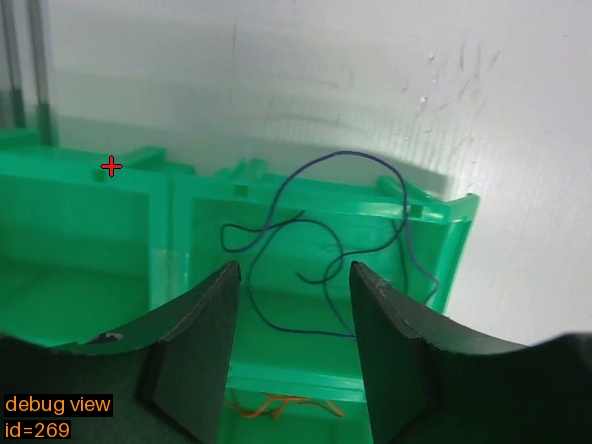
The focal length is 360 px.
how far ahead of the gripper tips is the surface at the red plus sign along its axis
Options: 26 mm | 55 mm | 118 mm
55 mm
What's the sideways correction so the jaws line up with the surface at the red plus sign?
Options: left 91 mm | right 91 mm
left 91 mm
